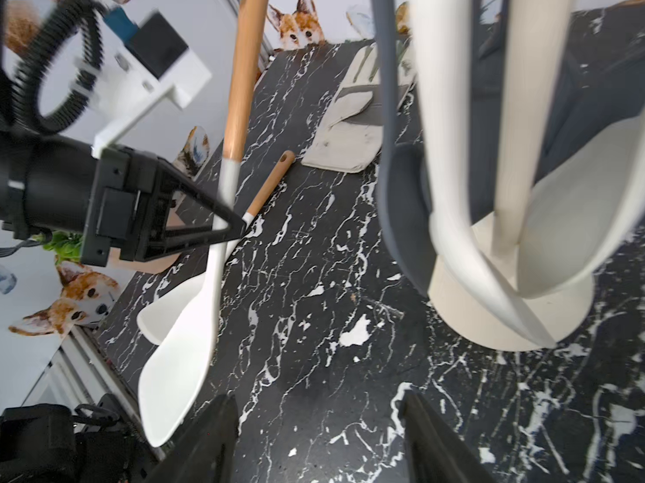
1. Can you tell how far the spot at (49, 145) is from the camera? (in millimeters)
around 161 millimeters
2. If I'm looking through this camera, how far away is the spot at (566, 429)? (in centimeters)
around 22.8 centimeters
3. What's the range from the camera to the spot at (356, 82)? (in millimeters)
around 515 millimeters
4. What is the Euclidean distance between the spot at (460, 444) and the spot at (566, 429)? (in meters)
around 0.238 meters
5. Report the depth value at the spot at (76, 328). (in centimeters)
around 57.8 centimeters
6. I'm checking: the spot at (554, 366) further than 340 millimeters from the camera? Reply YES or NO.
NO
